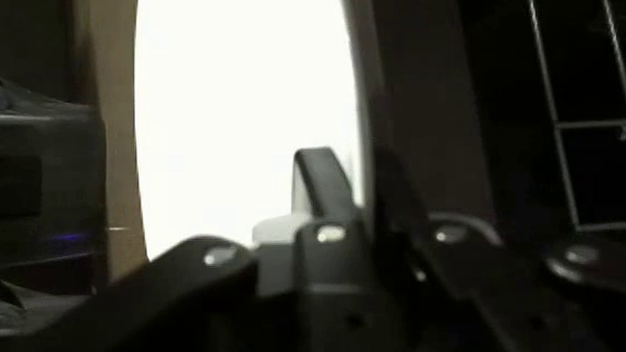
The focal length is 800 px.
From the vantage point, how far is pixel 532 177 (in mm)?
444

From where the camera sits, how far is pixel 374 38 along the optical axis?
29.9 centimetres

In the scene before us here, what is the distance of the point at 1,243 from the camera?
2.392 feet

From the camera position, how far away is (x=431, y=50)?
30.8 cm

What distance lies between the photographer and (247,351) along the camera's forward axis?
0.124 metres

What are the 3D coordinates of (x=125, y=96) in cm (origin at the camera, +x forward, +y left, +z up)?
(65.3, 15.7, 6.7)

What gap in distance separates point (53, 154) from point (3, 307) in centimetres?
15.0

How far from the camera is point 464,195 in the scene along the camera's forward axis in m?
0.302

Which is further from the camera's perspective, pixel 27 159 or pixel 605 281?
pixel 27 159

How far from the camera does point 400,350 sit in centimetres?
9.7

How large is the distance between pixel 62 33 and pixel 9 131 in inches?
10.00

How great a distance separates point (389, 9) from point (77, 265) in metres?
0.557

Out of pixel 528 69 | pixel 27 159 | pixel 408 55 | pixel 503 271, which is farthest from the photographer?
pixel 27 159

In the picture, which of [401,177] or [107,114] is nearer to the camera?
[401,177]

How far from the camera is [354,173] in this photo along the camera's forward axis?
15.6 centimetres

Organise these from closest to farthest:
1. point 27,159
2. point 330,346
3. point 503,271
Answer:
point 330,346 → point 503,271 → point 27,159

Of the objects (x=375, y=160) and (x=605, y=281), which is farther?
(x=375, y=160)

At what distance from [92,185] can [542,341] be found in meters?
0.684

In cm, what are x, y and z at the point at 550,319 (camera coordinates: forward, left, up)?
(10.5, -2.9, -1.8)

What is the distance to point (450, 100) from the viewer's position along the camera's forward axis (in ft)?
1.008

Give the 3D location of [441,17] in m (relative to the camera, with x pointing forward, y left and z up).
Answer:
(0.312, -0.048, 0.061)

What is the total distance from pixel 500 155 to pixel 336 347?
1.167ft
